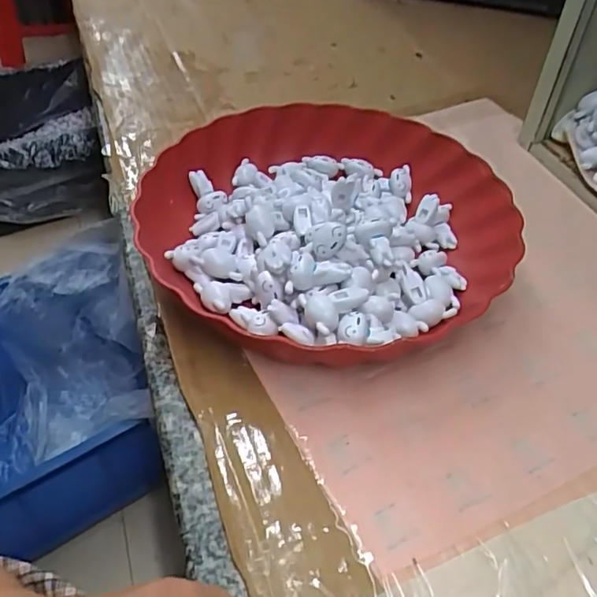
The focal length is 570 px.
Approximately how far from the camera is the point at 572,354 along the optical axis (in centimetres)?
36.2

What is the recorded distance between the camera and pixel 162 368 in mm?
340

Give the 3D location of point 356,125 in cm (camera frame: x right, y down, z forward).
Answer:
(4.7, -14.2, 46.4)

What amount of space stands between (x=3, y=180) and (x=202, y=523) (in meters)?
1.39

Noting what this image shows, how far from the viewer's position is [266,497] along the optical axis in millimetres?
282

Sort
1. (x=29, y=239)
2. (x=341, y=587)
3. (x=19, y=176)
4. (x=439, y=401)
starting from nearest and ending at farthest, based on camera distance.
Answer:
(x=341, y=587), (x=439, y=401), (x=19, y=176), (x=29, y=239)

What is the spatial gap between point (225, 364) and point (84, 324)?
0.91m

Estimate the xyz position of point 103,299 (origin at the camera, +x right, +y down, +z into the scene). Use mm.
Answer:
(-380, 2, 1102)

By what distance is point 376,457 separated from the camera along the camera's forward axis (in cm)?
29.9

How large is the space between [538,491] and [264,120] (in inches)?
12.79

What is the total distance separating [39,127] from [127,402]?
131.8 cm

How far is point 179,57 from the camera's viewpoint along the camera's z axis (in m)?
0.63

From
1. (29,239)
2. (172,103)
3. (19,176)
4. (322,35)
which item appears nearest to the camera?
(172,103)

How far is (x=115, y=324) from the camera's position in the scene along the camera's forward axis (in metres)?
1.04

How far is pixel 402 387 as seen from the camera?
0.33m

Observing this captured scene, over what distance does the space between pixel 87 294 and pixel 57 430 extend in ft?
0.86

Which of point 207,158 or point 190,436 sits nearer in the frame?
point 190,436

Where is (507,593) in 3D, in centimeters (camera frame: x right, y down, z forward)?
(9.3, 13.1, 25.2)

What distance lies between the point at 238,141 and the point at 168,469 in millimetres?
253

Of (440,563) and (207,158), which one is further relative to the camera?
(207,158)

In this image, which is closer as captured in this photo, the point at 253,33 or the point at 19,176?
the point at 253,33

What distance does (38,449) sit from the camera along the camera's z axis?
3.399 feet

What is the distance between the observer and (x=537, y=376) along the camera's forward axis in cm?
34.4
